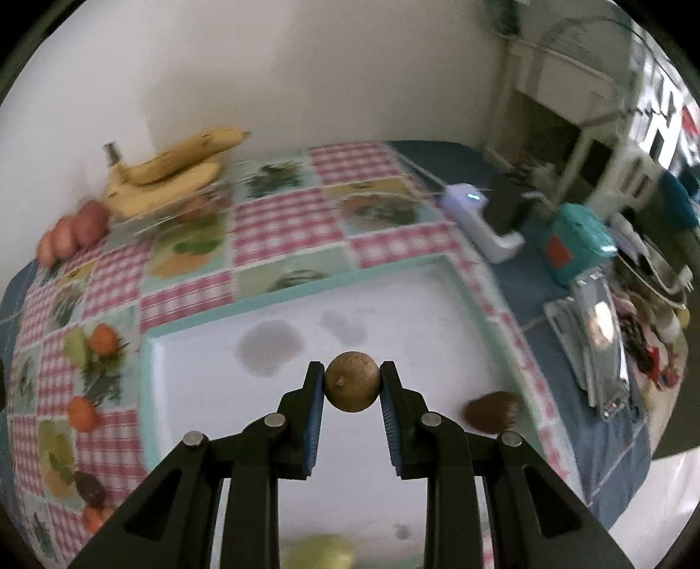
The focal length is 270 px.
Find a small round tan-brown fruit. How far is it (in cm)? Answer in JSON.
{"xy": [351, 384], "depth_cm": 10.4}
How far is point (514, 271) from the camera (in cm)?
27.8
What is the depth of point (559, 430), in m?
0.178
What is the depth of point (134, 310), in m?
0.234
